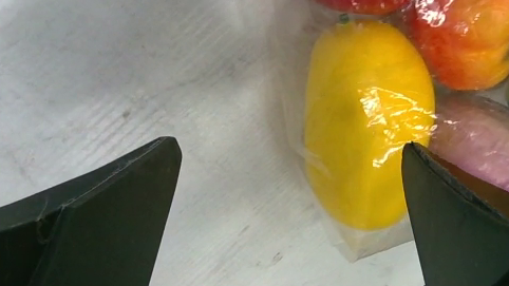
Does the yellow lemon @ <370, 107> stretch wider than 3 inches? No
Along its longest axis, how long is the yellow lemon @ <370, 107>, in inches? It comes to about 3.6 inches.
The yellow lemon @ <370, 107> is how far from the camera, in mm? Close to 168 millimetres.
